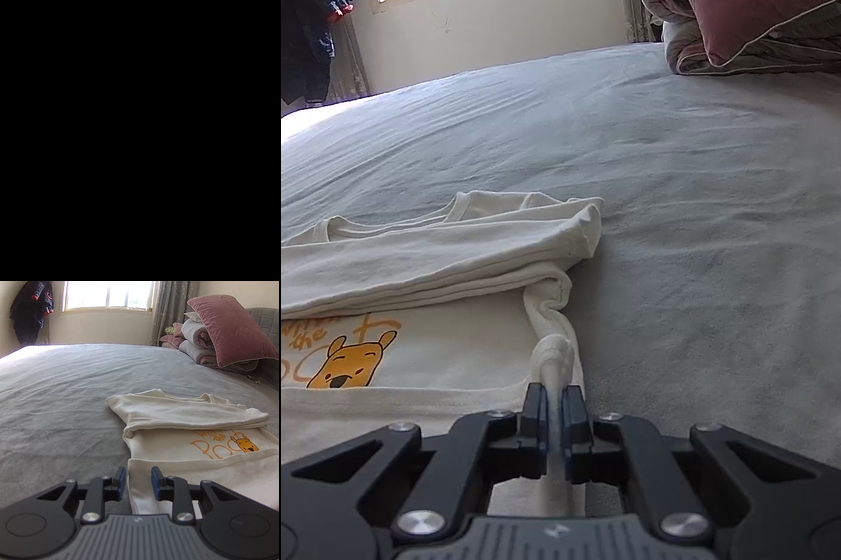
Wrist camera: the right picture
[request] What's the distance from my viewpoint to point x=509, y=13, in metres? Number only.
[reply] 2.139
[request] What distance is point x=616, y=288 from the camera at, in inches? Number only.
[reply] 10.2
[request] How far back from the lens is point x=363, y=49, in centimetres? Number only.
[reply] 228.1
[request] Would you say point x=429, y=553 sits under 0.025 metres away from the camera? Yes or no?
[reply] No.
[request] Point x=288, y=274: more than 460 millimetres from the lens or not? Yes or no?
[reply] No.
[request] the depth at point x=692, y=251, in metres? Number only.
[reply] 0.277
